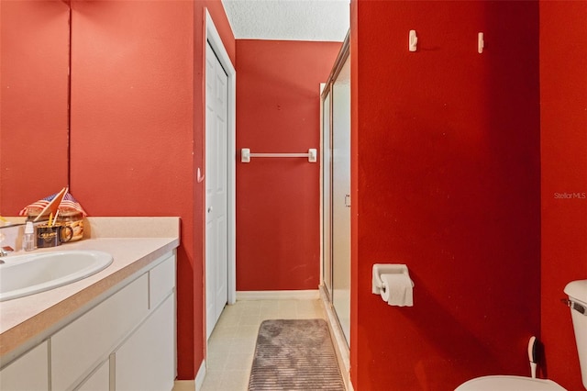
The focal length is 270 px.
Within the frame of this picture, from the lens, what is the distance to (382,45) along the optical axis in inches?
45.5

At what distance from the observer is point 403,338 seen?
1.18m

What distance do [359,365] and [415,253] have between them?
548 millimetres

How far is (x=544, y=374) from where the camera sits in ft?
3.91

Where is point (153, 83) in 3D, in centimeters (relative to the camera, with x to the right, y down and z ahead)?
(-70, -56, 134)

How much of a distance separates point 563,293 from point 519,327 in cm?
23

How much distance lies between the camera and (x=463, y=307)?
1.19 meters

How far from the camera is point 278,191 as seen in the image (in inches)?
98.7

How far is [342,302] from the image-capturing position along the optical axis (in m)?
1.71

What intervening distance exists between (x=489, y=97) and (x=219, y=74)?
1.78 meters

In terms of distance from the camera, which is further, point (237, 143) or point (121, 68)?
point (237, 143)

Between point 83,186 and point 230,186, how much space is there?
1158mm

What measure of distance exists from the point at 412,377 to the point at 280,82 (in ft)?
7.76

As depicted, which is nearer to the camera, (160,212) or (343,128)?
(160,212)

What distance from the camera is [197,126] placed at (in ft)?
4.64

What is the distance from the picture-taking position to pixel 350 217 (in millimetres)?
1309

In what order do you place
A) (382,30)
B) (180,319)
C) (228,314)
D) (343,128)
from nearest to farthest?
(382,30)
(180,319)
(343,128)
(228,314)

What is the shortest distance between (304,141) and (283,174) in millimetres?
362

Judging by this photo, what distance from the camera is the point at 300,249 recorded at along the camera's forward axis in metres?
2.53

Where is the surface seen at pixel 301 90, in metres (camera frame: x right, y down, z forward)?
(0.07, -0.98, 2.51)

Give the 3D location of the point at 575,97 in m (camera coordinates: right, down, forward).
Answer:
(1.11, -0.38, 1.06)

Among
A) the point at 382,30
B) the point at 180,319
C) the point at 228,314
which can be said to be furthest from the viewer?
the point at 228,314

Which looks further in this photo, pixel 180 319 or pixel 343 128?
pixel 343 128
